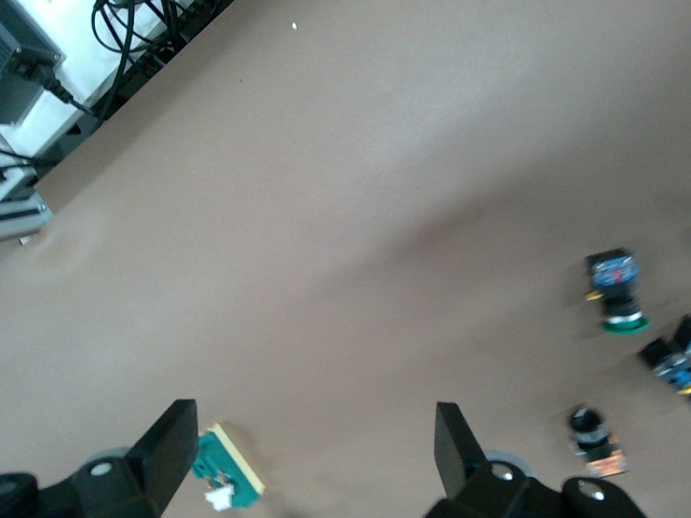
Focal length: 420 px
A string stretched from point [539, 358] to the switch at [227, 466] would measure 43.0 cm.
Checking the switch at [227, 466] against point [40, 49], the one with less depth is point [40, 49].
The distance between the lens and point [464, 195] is 42.8 cm.
